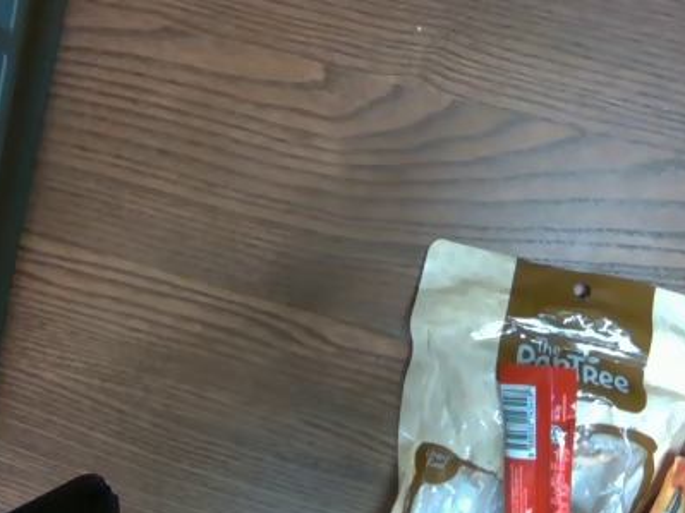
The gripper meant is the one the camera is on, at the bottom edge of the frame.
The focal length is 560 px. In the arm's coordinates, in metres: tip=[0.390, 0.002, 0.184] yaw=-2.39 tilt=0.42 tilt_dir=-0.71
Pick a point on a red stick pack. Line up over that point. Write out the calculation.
Red stick pack: pixel (534, 386)
Going straight down, the gripper lands at: (417, 364)
Gap right in the picture ≈ 0.053 m
Gap up in the picture ≈ -0.005 m
Picture right, in the arm's axes = (cos(yaw), sin(yaw)) = (cos(-2.39), sin(-2.39)) = (-0.731, -0.683)
Picture up, in the arm's axes = (-sin(yaw), cos(yaw)) = (0.683, -0.731)
Move = gap right × picture right + gap up × picture up = 0.053 × (-0.731, -0.683) + (-0.005) × (0.683, -0.731) = (-0.042, -0.033) m
Target = tip + move = (0.390, 0.002) + (-0.042, -0.033) = (0.348, -0.031) m
Length of the move = √((-0.042)² + (-0.033)²) = 0.053 m
Lined up before moving (within 0.02 m)? 0.053 ≥ 0.02, so no
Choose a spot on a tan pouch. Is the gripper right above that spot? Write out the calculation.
Tan pouch: pixel (505, 311)
Going straight down, the gripper lands at: (417, 364)
Gap right in the picture ≈ 0.042 m
Gap up in the picture ≈ 0.027 m
Picture right, in the arm's axes = (cos(yaw), sin(yaw)) = (cos(-2.39), sin(-2.39)) = (-0.731, -0.683)
Picture up, in the arm's axes = (-sin(yaw), cos(yaw)) = (0.683, -0.731)
Move = gap right × picture right + gap up × picture up = 0.042 × (-0.731, -0.683) + 0.027 × (0.683, -0.731) = (-0.012, -0.048) m
Target = tip + move = (0.390, 0.002) + (-0.012, -0.048) = (0.378, -0.046) m
Length of the move = √((-0.012)² + (-0.048)²) = 0.049 m
Lined up (within 0.02 m)? 0.049 ≥ 0.02, so no
